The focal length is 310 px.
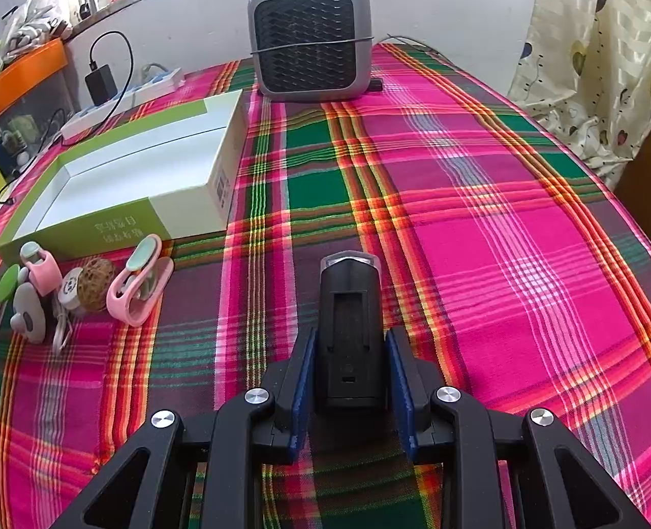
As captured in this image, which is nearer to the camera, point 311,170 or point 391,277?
point 391,277

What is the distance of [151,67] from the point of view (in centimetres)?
42.0

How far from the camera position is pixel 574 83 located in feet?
1.30

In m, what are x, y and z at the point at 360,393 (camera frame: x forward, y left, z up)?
(0.099, -0.011, -0.044)

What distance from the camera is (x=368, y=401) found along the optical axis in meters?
0.10

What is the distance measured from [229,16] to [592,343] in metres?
0.68

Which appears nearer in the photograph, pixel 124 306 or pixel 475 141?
pixel 124 306

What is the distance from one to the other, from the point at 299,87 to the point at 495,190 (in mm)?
202

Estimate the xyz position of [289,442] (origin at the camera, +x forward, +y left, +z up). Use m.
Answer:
(0.066, 0.009, -0.043)

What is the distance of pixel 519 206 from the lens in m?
0.17

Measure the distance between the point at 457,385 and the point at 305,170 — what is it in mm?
163

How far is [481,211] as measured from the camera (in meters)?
0.17

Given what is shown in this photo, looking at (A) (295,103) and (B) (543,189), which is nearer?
(B) (543,189)

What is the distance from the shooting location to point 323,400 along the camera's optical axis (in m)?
0.10

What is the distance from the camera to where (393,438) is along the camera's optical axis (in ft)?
0.33

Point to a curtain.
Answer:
(605, 44)

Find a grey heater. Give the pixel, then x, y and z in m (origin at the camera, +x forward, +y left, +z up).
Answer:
(312, 44), at (0.232, 0.015, 0.198)

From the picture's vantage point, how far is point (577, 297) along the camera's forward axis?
0.403ft

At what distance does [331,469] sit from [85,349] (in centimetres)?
14.7
